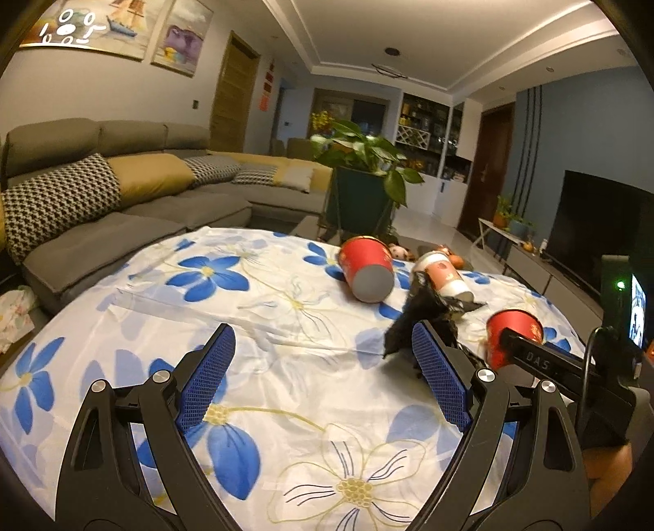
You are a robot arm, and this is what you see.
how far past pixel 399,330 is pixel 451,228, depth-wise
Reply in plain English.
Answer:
The distance from the camera to pixel 451,228 minus the distance to pixel 399,330 comes out to 366.9 cm.
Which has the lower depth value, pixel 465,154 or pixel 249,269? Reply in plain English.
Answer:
Of pixel 465,154 and pixel 249,269, the lower depth value goes to pixel 249,269.
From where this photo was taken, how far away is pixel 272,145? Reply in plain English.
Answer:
By my estimate, pixel 272,145 is 420.1 cm from the camera.
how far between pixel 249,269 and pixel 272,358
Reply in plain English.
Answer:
Measured in 3D, the distance from pixel 249,269 to pixel 272,358 is 13.2 cm.
